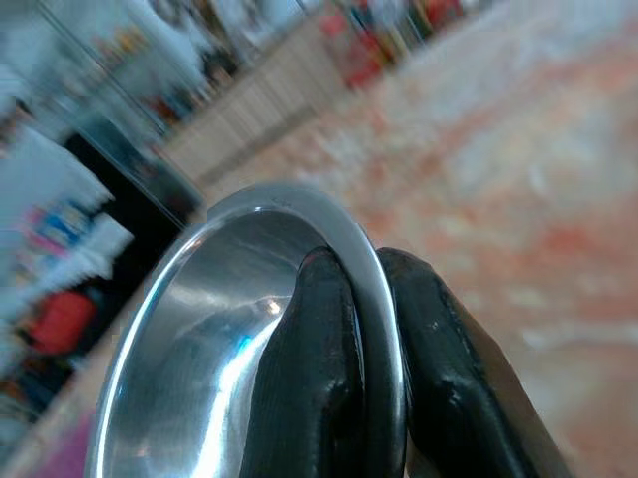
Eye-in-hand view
**Question:** Give me the depth of the spot at (283,257).
**Answer:** Around 13.4 centimetres.

**Question:** Estimate the distance between the camera and the spot at (209,399).
**Answer:** Around 14.7 centimetres.

**Question:** How far does the spot at (253,418) lie from the point of view of this shot?
**Answer:** Around 5.9 centimetres.

**Question:** Who's farther from the camera here, the spot at (70,413) or the spot at (598,274)?
**Answer:** The spot at (70,413).

**Question:** What's the camera depth reading for the spot at (598,291)?
**Answer:** Around 19.7 centimetres.

